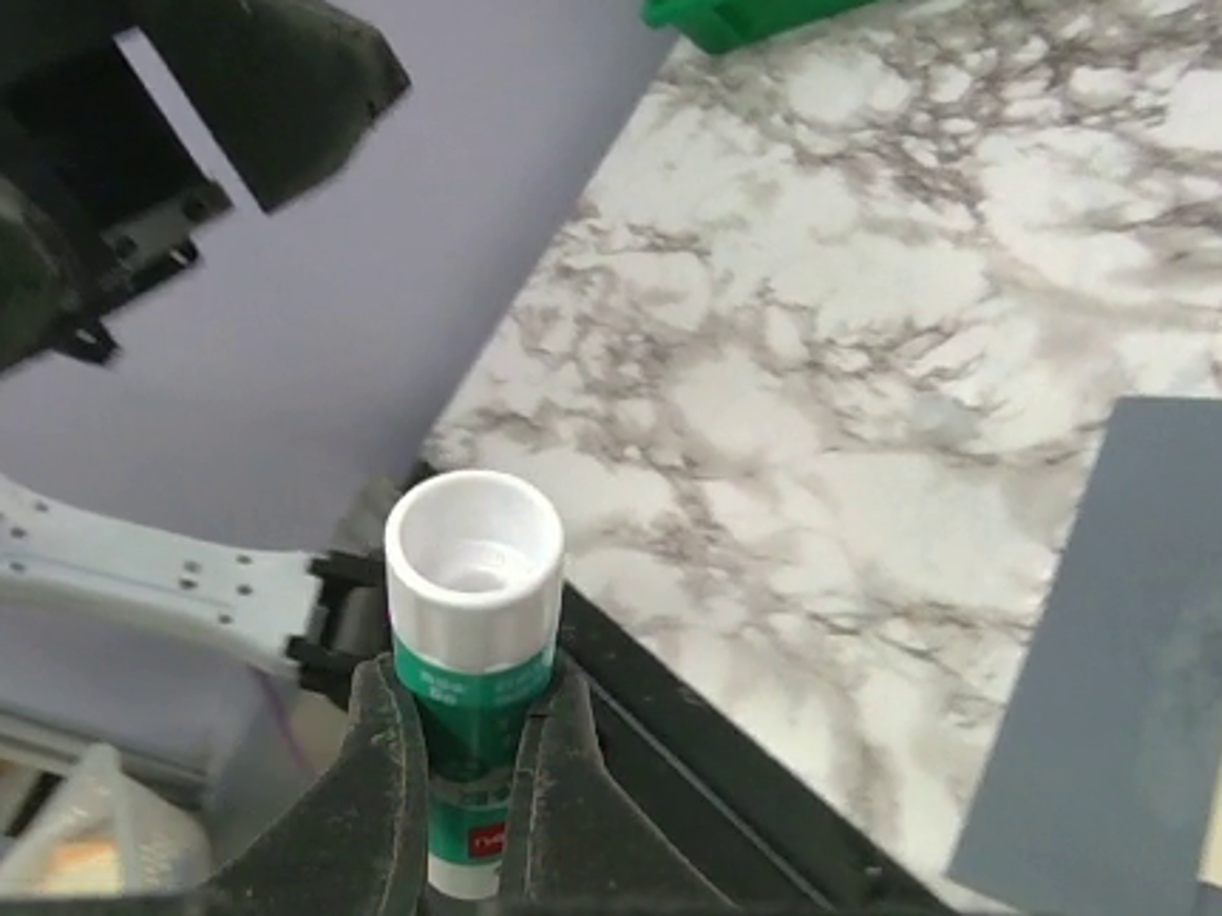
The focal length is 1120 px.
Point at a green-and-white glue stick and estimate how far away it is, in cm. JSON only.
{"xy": [477, 534], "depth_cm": 12.4}
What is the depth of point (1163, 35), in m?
0.54
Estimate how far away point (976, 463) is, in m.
0.52
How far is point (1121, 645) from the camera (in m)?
0.44
